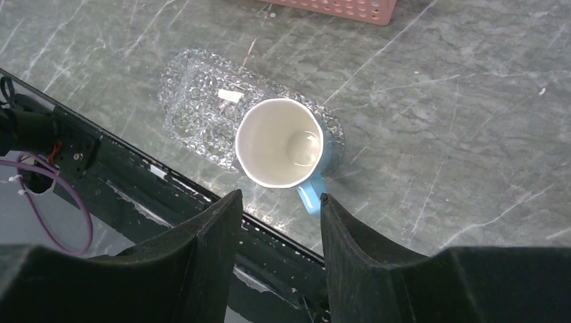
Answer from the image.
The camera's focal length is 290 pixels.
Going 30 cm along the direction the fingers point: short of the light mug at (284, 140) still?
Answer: nope
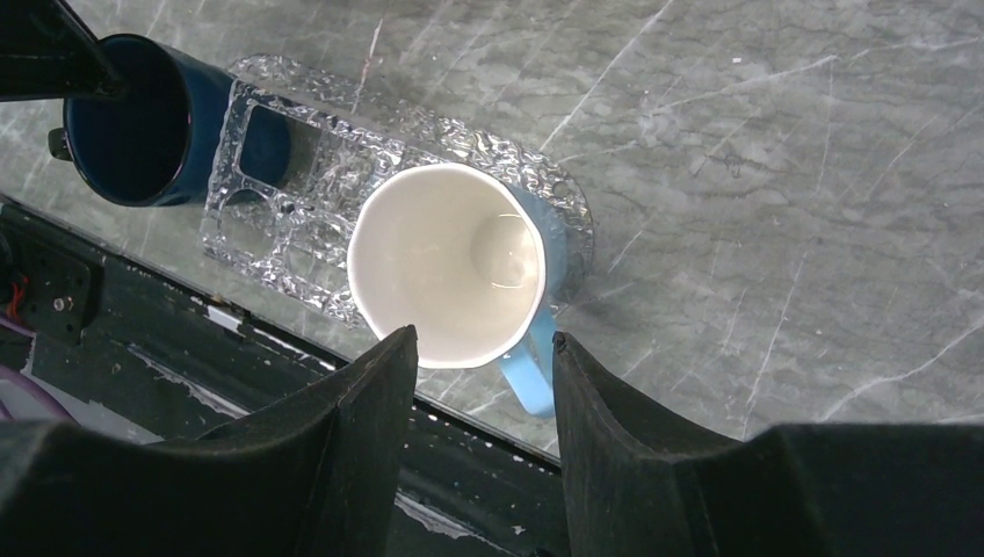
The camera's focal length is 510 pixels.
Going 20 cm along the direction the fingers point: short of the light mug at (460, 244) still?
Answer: nope
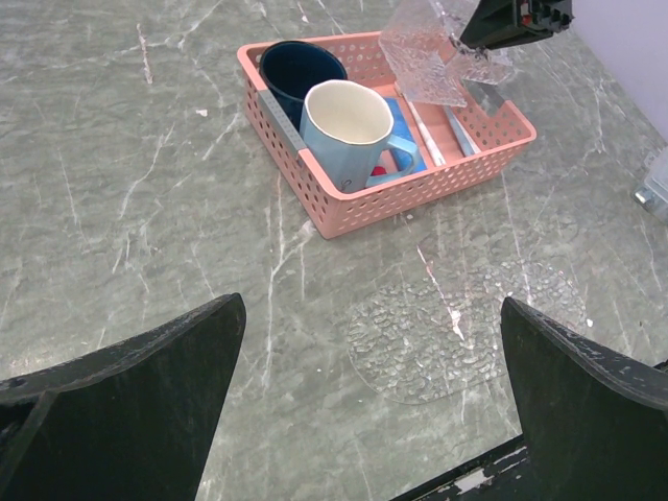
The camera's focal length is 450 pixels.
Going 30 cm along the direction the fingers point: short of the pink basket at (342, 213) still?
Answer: nope
